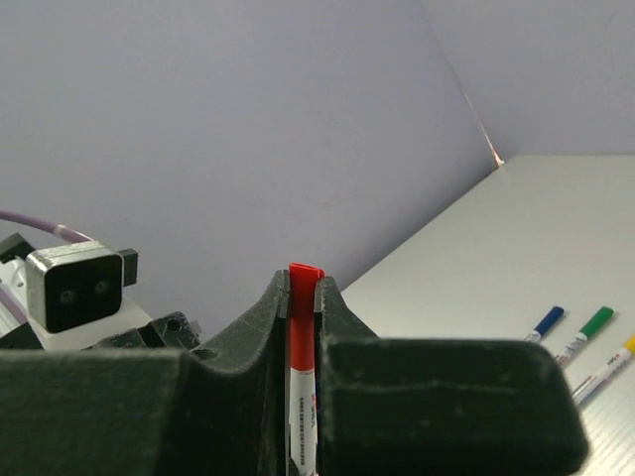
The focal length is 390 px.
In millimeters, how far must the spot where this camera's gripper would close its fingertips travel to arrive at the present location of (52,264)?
145

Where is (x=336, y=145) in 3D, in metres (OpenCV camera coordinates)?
(0.023, -0.177, 0.769)

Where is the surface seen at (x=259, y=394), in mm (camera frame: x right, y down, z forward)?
(-12, 28, 70)

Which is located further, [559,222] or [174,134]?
[174,134]

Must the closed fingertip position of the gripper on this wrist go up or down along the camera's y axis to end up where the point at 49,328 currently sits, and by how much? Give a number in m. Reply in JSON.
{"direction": "down", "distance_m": 0.033}

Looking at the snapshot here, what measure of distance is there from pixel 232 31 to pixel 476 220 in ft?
1.793

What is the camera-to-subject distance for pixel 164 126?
2.174 ft

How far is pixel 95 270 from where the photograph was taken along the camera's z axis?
0.212 m

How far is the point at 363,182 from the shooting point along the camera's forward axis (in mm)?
803

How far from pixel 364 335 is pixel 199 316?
0.725m

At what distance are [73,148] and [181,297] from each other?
1.021 ft

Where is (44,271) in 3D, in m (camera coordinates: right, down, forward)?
(-0.143, 0.018, 0.197)

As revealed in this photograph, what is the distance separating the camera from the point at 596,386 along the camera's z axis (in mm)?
356

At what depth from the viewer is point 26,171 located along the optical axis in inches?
24.12

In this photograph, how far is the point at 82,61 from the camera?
1.992 ft

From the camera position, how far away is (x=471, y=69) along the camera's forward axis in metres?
0.781

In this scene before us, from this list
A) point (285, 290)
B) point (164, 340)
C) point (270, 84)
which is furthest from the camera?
point (270, 84)

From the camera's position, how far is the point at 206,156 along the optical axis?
0.695 meters

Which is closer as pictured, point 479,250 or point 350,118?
point 479,250

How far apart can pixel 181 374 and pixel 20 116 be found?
0.746 m

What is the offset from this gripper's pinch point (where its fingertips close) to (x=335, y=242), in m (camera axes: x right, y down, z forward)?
(0.025, -0.002, 0.661)

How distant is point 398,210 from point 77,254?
69.9 centimetres

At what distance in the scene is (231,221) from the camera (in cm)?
73.3

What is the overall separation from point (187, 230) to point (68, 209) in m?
0.190

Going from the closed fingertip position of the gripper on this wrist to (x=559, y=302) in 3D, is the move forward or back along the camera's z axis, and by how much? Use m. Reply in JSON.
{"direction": "forward", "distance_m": 0.312}

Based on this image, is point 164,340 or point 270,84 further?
point 270,84

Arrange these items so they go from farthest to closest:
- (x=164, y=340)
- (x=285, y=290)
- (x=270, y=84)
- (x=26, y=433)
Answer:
(x=270, y=84) > (x=164, y=340) > (x=285, y=290) > (x=26, y=433)
